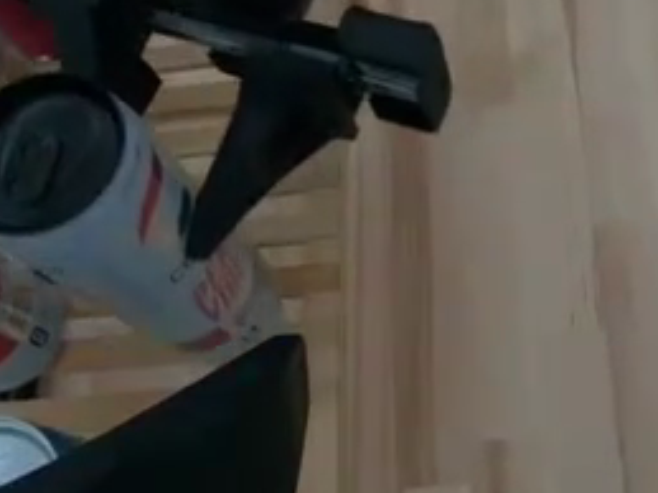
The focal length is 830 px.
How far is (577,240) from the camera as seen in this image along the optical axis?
20.91 inches

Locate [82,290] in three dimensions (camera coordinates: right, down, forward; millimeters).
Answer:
(-77, 14, 283)

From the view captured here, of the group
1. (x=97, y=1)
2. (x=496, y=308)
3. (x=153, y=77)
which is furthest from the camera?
(x=496, y=308)

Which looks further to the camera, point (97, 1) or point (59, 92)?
point (97, 1)

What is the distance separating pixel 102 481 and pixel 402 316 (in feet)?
1.572

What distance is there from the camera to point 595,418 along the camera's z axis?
485mm

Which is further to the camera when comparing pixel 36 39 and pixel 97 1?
pixel 36 39

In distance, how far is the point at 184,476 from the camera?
0.072 m

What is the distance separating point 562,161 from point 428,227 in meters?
0.105

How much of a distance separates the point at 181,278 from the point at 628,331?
0.316m

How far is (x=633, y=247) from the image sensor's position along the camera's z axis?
0.520 m

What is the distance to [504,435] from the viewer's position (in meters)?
0.496

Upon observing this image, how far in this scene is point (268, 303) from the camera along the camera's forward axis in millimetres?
369

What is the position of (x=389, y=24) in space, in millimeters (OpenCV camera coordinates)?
(20, -72, 267)

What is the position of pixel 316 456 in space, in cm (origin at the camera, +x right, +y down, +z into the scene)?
(-0.4, 8.7, 35.0)

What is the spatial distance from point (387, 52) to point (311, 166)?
0.465 ft

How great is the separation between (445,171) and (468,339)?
0.123 meters

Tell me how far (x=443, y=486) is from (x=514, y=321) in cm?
11.3

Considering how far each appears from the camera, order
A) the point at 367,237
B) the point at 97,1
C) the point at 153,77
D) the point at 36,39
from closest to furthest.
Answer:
the point at 97,1, the point at 153,77, the point at 36,39, the point at 367,237

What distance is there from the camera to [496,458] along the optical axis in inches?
19.38

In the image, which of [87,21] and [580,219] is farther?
[580,219]

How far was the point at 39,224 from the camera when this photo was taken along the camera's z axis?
0.246 meters

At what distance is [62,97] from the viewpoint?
0.851 ft
